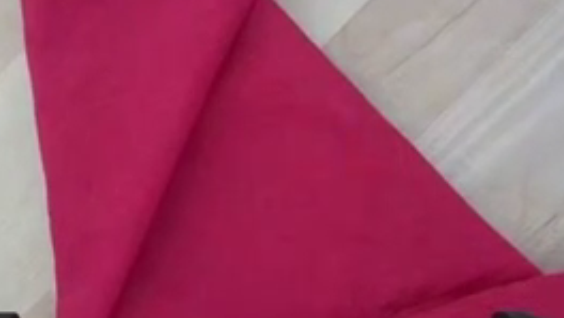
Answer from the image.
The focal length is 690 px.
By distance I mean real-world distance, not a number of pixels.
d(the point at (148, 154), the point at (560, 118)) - 14 centimetres
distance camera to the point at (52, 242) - 25 centimetres
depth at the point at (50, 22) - 26 centimetres
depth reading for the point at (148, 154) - 25 centimetres
